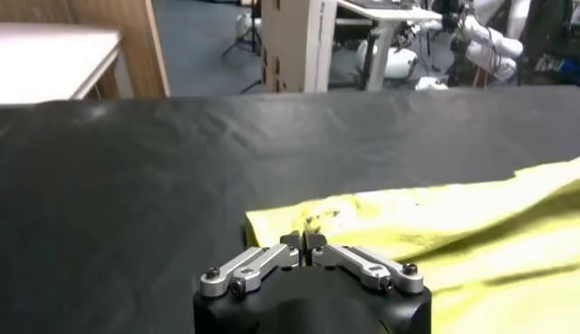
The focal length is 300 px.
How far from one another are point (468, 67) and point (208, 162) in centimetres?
225.8

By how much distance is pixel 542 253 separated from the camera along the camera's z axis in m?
0.29

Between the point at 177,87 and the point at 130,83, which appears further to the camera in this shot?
the point at 177,87

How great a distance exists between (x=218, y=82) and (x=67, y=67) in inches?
82.83

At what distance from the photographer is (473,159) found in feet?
1.49

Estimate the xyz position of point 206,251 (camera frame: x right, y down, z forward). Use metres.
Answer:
(-0.085, 0.084, 0.299)

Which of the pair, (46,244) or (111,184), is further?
(111,184)

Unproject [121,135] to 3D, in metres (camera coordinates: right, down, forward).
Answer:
(-0.257, -0.049, 0.449)

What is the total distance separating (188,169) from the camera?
1.298 ft

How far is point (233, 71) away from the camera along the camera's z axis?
115.27 inches

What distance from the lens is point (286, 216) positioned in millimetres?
323

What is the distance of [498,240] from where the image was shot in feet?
1.00

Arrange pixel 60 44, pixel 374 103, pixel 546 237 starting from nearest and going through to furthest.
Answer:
pixel 546 237, pixel 374 103, pixel 60 44

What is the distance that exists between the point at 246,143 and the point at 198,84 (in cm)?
240.1

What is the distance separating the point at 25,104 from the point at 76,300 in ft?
1.41

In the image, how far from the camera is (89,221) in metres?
0.32

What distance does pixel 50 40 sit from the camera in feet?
2.69

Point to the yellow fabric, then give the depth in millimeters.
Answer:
(435,218), 293 millimeters
